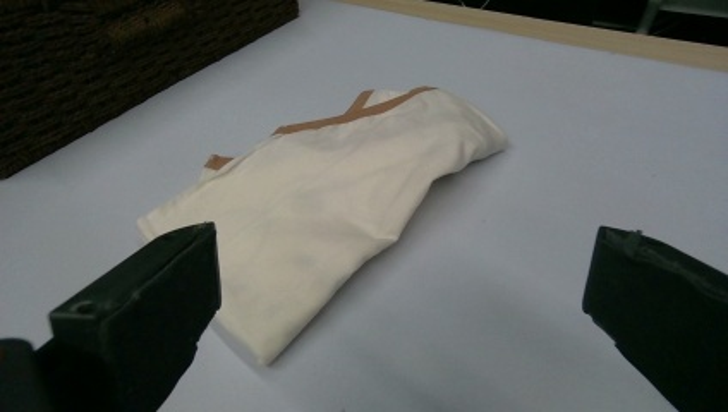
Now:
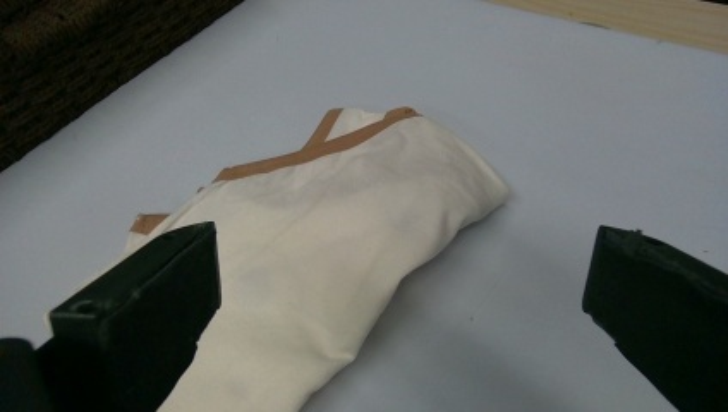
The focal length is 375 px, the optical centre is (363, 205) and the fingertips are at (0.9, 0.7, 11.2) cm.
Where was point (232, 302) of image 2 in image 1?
[292, 212]
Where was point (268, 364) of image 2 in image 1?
[329, 243]
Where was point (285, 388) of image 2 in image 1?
[345, 254]
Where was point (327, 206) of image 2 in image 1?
[367, 147]
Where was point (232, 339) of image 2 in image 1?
[296, 233]
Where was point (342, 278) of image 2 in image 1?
[383, 191]
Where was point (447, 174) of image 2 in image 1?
[461, 121]
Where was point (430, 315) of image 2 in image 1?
[451, 219]
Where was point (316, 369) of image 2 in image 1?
[369, 243]
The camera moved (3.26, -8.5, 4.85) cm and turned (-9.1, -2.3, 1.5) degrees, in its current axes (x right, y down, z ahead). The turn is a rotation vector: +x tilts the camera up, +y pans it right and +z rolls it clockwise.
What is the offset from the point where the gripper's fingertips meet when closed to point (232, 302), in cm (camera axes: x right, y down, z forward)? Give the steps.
Match in image 1: (292, 212)
Lens distortion: small
Corrected for the turn = (292, 212) rotated by (9.1, 2.3, -1.5) degrees = (306, 154)
Parallax in y = 154 - 302 = -148 px
Pixels from centre = 154 - 205 = -51 px
Depth = (focal length * move down - pixels from centre * move ahead) / parallax = (375 * (-8.5) - (-51) * 4.85) / (-148) = (-3187.5 - (-247.35)) / (-148) = -2940.15 / (-148) = 19.9 cm
Right of the camera = (x - centre x) * depth / focal length = (232 - 363) * 19.9 / 375 = -7.0 cm
Down from the camera = (y - centre y) * depth / focal length = (302 - 205) * 19.9 / 375 = 5.1 cm
From the fingertips = (right, down, depth) - fingertips = (-7.0, 5.1, 19.9) - (0.9, 0.7, 11.2) = (-7.9, 4.4, 8.7) cm
Between the fingers? no
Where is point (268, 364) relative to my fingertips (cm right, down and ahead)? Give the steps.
Match in image 1: (329, 243)
Lens distortion: small
Corrected for the turn = (329, 243) rotated by (9.1, 2.3, -1.5) degrees = (344, 184)
Parallax in y = 184 - 364 = -180 px
Pixels from centre = 184 - 205 = -21 px
Depth = (focal length * move down - pixels from centre * move ahead) / parallax = (375 * (-8.5) - (-21) * 4.85) / (-180) = (-3187.5 - (-101.85)) / (-180) = -3085.65 / (-180) = 17.1 cm
Right of the camera = (x - centre x) * depth / focal length = (268 - 363) * 17.1 / 375 = -4.3 cm
Down from the camera = (y - centre y) * depth / focal length = (364 - 205) * 17.1 / 375 = 7.3 cm
From the fingertips = (right, down, depth) - fingertips = (-4.3, 7.3, 17.1) - (0.9, 0.7, 11.2) = (-5.2, 6.6, 5.9) cm
Between the fingers? no
